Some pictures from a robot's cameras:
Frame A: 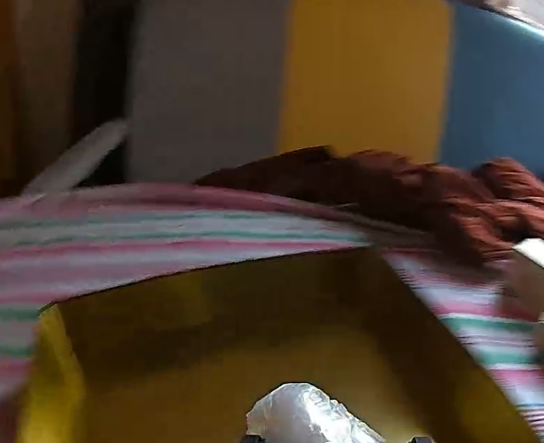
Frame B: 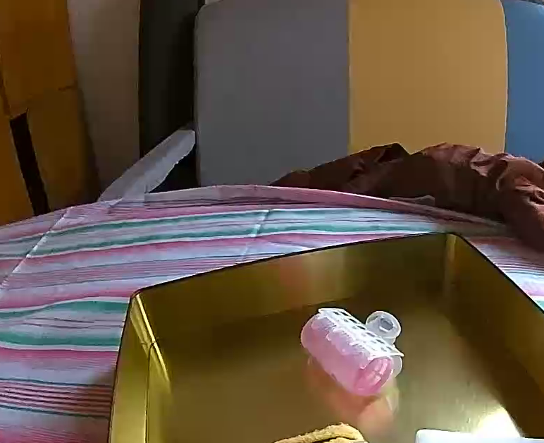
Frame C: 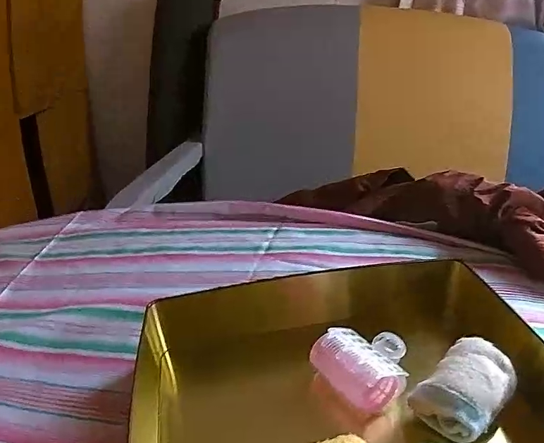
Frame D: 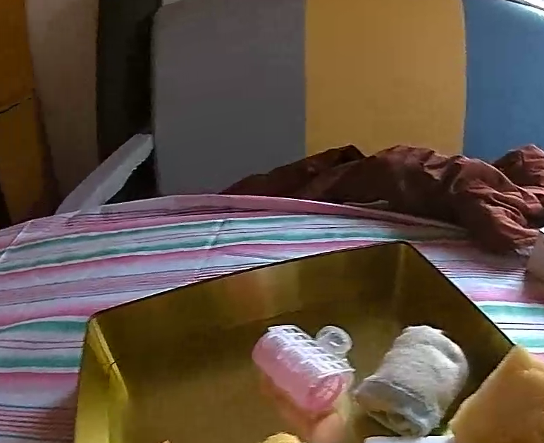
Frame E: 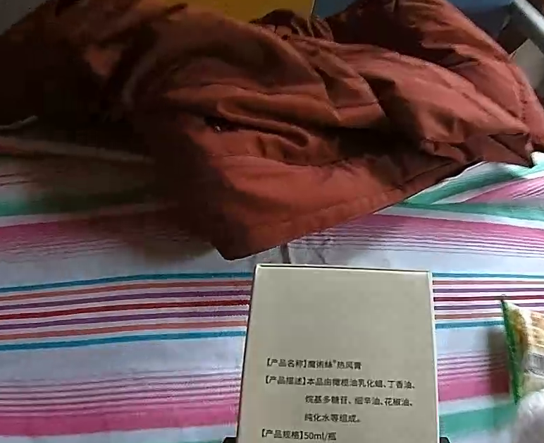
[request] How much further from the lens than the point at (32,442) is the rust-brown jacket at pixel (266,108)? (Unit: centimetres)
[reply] Approximately 6.4 centimeters.
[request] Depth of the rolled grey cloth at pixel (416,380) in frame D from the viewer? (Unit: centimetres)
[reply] Roughly 23.7 centimeters.
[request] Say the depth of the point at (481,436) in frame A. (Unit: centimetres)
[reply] 23.0 centimeters.
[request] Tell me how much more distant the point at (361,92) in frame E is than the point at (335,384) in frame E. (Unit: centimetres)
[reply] The point at (361,92) in frame E is farther by 14.3 centimeters.
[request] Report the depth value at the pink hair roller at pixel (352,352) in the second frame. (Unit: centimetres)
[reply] Close to 25.9 centimeters.
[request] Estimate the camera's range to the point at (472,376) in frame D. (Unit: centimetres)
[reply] About 27.9 centimeters from the camera.
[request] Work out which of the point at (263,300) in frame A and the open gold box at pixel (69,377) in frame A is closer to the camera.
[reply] The nearer one is the open gold box at pixel (69,377) in frame A.
